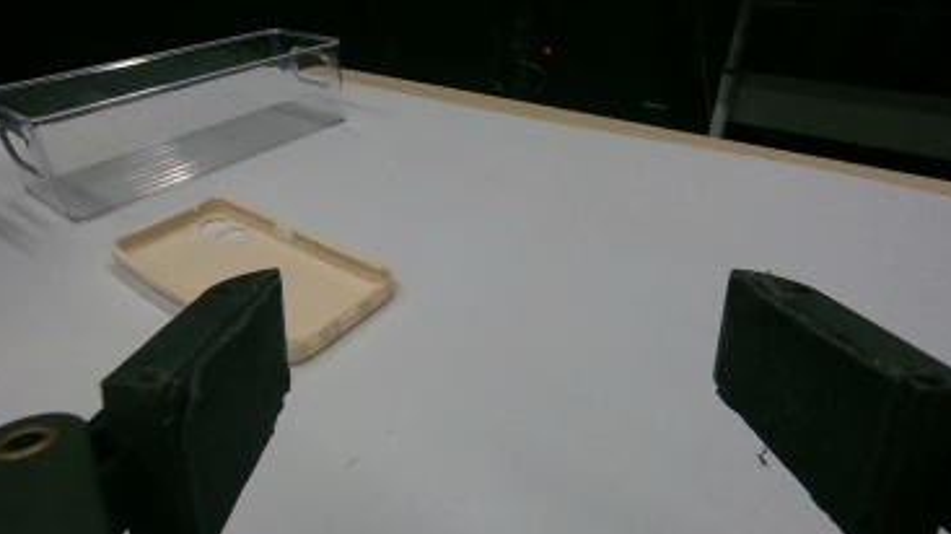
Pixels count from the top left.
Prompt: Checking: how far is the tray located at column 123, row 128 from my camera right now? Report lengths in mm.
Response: Around 376 mm.

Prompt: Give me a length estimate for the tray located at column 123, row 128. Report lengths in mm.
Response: Around 257 mm long.

